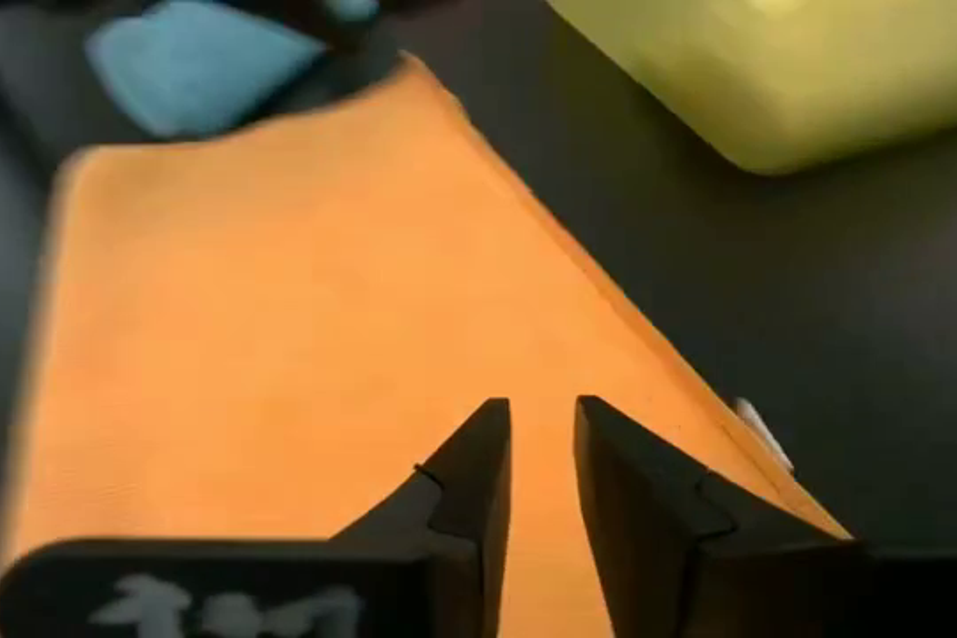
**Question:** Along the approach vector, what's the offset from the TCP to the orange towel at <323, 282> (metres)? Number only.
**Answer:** 0.13

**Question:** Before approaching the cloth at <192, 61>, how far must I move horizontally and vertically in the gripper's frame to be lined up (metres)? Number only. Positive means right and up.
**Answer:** [-0.18, 0.08]

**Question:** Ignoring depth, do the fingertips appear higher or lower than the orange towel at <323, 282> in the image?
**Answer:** lower

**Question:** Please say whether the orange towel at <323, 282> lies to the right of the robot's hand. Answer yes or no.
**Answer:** no

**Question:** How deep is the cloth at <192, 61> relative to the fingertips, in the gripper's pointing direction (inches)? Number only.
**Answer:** 10

